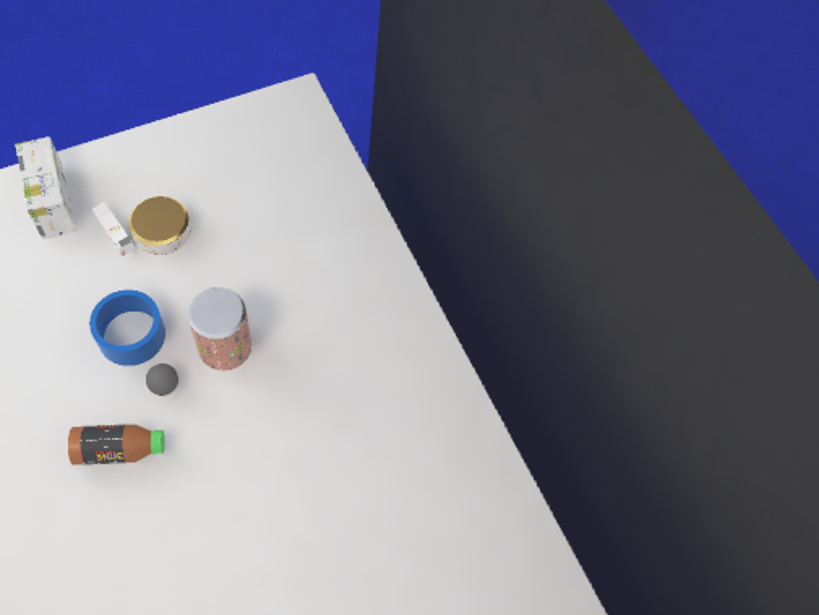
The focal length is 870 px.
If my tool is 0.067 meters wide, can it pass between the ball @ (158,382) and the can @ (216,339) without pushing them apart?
No
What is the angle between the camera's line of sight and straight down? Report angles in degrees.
28 deg
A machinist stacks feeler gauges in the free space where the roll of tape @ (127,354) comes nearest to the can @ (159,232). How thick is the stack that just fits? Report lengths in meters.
0.084 meters
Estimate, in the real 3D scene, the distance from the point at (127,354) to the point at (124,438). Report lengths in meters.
0.122 meters
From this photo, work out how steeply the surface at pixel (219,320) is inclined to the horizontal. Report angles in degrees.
0 deg
